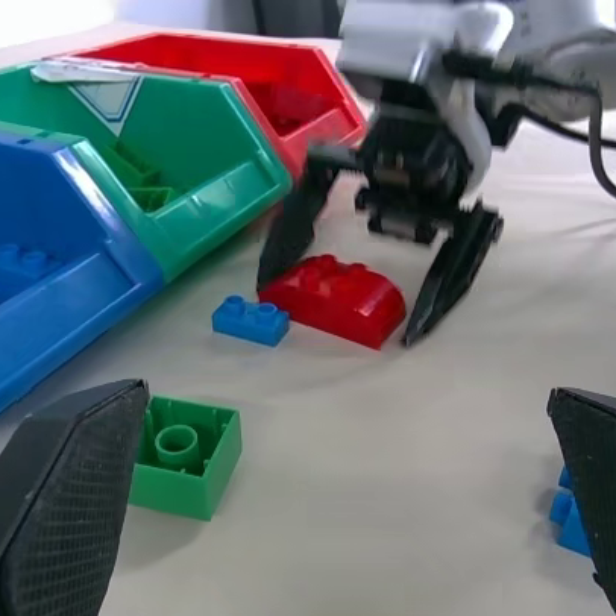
Q1. Assuming the lens faces north, is the green block at (188, 458) west or east of the red block at (343, 299)?
A1. west

Q2. In the camera's image, would moving the green block at (188, 458) straight to the right head it toward the red block at (343, 299)?
A2. yes

Q3. Treating the image as a 2D array with row 0 at the bottom, is the green block at (188, 458) in a lower-numbered row than the blue block at (255, 322)?
A3. yes

